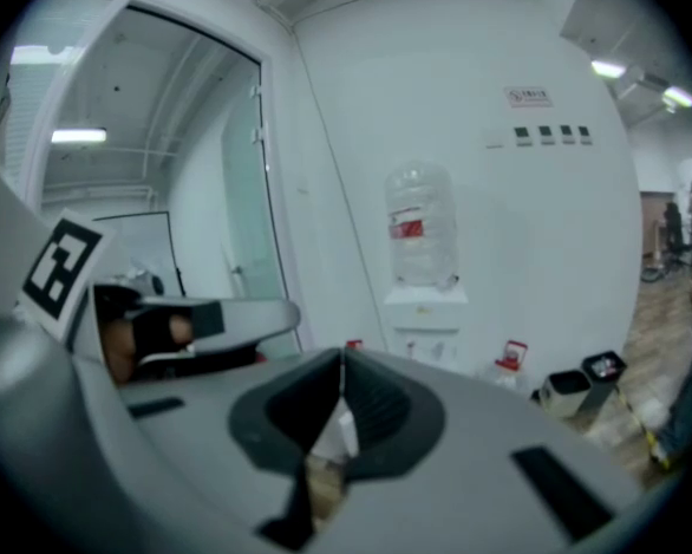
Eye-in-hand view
Tell me if the point at (354,171) is farther away than the point at (433,332). True or false?

true

From this vantage point, how far off is the point at (208,287)? Measure in inches.

roughly 73.6 inches

Quick one: depth of the point at (346,423)? Measure in inches.

roughly 22.6 inches

In this picture, how far from the camera is the point at (454,349)? Measure in inches.

roughly 23.4 inches

which is nearer, the point at (428,201) or the point at (291,350)

the point at (428,201)

